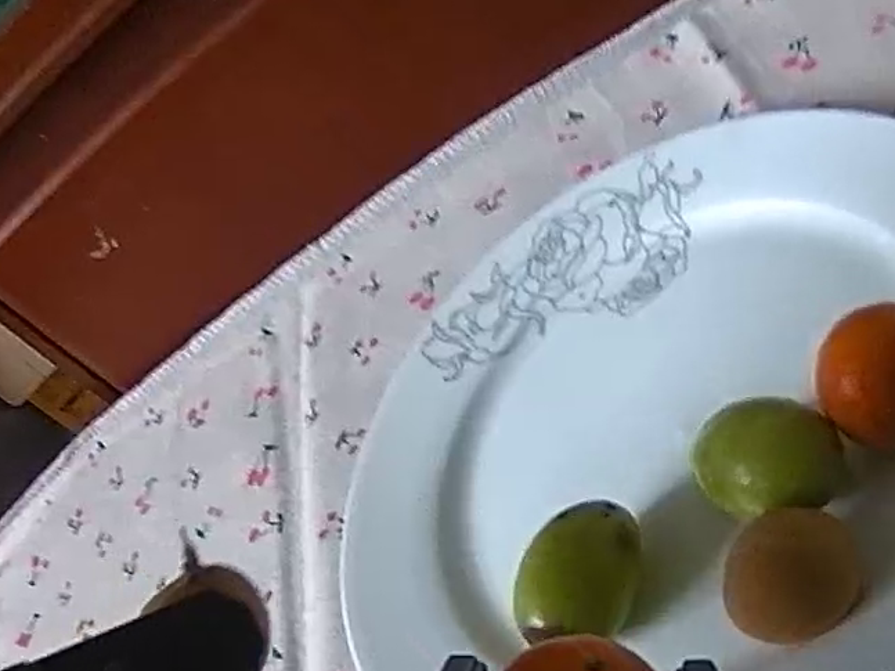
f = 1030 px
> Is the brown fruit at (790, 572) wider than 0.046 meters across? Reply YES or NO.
NO
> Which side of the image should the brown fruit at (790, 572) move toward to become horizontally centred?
left
